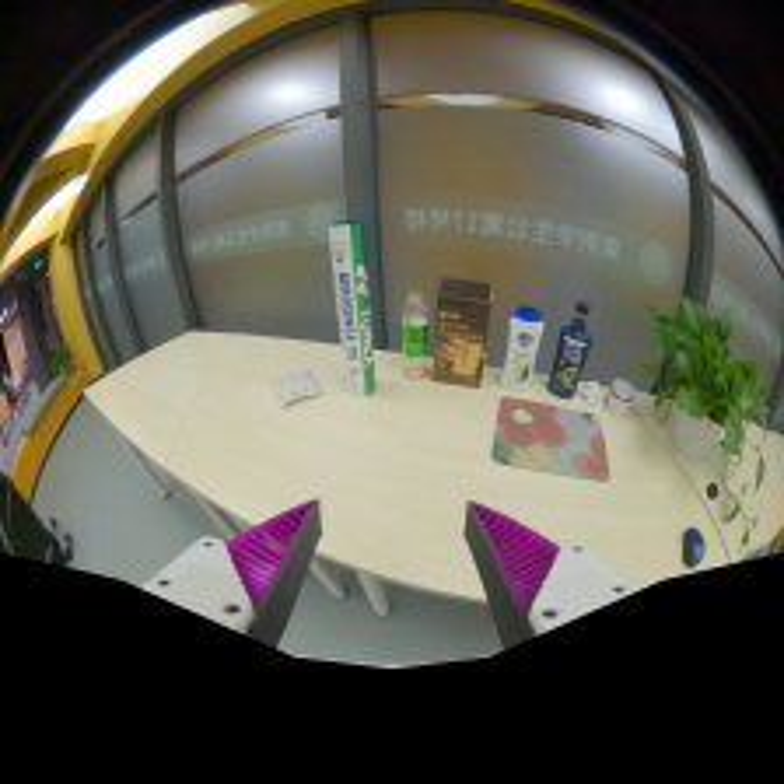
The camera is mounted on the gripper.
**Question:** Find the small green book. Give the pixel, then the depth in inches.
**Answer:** This photo doesn't show any small green book.

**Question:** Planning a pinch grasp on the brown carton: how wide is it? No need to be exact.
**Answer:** 5 inches

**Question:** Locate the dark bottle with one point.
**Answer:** (572, 351)

